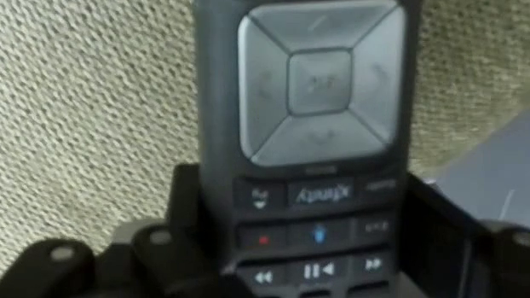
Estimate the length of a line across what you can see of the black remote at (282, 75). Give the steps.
Real span ≈ 4.5 cm
Edge pixels: (198, 75), (414, 75)
Apparent span = 414 - 198 = 216 px
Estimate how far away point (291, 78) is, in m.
0.127
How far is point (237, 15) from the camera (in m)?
0.122
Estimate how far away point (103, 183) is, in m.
0.226
